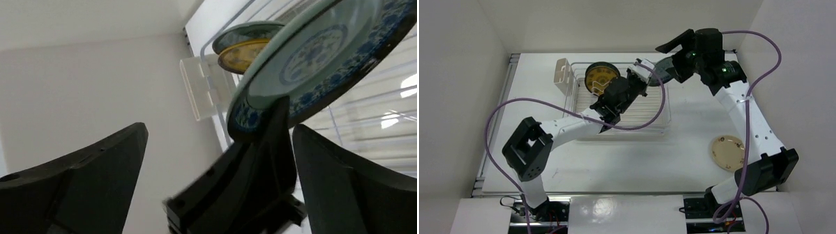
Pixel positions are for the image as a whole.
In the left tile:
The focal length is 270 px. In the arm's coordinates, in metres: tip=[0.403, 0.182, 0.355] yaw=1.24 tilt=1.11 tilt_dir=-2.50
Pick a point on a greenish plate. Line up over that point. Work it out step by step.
Greenish plate: pixel (247, 33)
Spot straight below the gripper: (236, 124)
Error right in the picture ~ -0.222 m (measured in the arm's xy plane; from this camera angle, the point appears right of the landing spot)
Error up in the picture ~ 0.019 m
Picture right, in the arm's axes = (cos(yaw), sin(yaw)) = (cos(1.24), sin(1.24)) = (0.325, 0.946)
Picture up, in the arm's axes = (-sin(yaw), cos(yaw)) = (-0.946, 0.325)
Move = error right * picture right + error up * picture up = -0.222 * (0.325, 0.946) + 0.019 * (-0.946, 0.325) = (-0.090, -0.204) m
New position = tip + move = (0.403, 0.182) + (-0.090, -0.204) = (0.313, -0.022) m
Length of the move = sqrt((-0.090)**2 + (-0.204)**2) = 0.223 m
Already lined up (within 0.02 m)? 0.223 >= 0.02, so no
